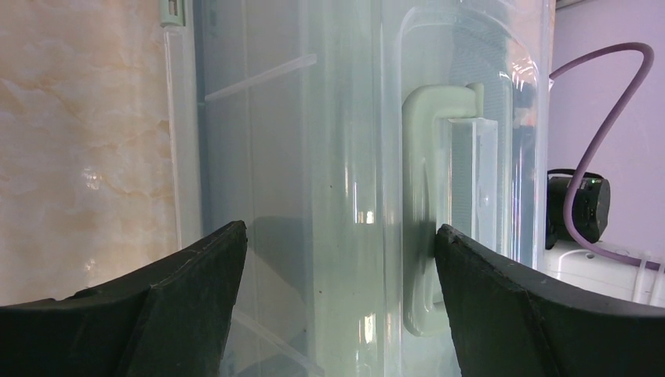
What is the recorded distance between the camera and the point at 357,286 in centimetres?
12.2

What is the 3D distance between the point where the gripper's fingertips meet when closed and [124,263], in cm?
20.2

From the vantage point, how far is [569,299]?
72mm

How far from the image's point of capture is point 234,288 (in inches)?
5.18

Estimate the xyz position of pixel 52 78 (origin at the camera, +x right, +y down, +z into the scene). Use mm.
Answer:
(-194, -74, 227)

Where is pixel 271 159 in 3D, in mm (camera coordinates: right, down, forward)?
(-26, -11, 134)

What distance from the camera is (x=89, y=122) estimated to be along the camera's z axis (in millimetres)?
240

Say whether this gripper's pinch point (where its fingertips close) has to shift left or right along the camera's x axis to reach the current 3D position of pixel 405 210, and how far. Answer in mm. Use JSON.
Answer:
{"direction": "right", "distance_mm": 25}

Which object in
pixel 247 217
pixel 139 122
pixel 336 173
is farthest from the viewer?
pixel 139 122

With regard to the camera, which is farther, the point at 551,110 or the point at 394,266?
the point at 551,110

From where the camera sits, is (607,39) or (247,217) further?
(607,39)

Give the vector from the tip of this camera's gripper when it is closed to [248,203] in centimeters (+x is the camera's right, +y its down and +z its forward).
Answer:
(-4.0, -1.3, 0.2)

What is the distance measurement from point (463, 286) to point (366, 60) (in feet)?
0.271

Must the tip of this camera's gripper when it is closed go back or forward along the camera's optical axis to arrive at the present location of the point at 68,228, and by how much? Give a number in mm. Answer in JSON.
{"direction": "forward", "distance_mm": 87}

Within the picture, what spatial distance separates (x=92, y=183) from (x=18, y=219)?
0.046 metres

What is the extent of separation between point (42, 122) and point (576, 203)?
0.480 m

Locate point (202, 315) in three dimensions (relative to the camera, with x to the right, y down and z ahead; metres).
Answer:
(-0.041, 0.038, 0.101)

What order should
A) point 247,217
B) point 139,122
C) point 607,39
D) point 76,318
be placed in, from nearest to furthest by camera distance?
point 76,318 → point 247,217 → point 139,122 → point 607,39

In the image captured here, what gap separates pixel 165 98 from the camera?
271 millimetres

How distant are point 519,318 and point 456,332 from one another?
4.7 cm

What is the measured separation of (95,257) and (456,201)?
0.839ft

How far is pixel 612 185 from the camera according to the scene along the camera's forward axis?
715 millimetres

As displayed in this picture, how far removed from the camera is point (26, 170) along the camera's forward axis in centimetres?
22.1

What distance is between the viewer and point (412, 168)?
12.7 cm

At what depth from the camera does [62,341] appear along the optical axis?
0.168 ft

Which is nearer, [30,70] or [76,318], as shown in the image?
[76,318]

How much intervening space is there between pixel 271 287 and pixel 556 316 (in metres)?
0.103
